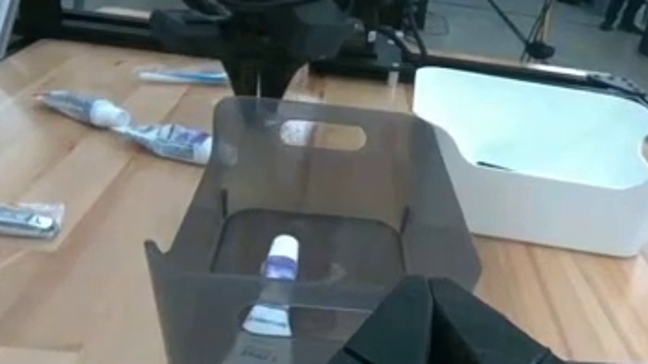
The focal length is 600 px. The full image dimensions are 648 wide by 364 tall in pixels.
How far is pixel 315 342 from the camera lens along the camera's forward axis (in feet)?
0.80

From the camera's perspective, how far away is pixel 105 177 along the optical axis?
0.45m

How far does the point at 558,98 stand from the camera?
50.2 centimetres

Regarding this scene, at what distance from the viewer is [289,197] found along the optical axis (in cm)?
42.5

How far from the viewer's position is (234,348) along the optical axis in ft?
0.82

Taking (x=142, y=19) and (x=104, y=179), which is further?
(x=142, y=19)

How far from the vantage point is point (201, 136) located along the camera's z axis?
19.19 inches

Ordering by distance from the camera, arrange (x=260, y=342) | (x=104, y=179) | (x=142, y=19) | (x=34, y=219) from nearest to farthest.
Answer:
1. (x=260, y=342)
2. (x=34, y=219)
3. (x=104, y=179)
4. (x=142, y=19)

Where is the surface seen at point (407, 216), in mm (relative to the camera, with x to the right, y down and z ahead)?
(59, 24, 410)

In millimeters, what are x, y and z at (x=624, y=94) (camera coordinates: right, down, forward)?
(384, -111, 726)

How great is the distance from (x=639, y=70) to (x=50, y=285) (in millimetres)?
4610

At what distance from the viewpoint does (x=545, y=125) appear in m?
0.51

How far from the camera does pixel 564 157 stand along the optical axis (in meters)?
0.52

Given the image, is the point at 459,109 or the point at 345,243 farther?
the point at 459,109

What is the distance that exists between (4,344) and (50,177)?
17.0 centimetres

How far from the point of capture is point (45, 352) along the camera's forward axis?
0.980 ft

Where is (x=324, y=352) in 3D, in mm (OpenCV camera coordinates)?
(1, 71, 247)

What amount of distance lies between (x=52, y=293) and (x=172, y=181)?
0.14 meters

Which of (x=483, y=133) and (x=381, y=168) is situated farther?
(x=483, y=133)

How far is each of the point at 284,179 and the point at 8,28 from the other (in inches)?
16.97

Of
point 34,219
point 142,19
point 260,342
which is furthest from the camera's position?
point 142,19

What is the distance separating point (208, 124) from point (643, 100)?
531 mm

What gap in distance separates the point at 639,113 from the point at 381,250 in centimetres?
26.2
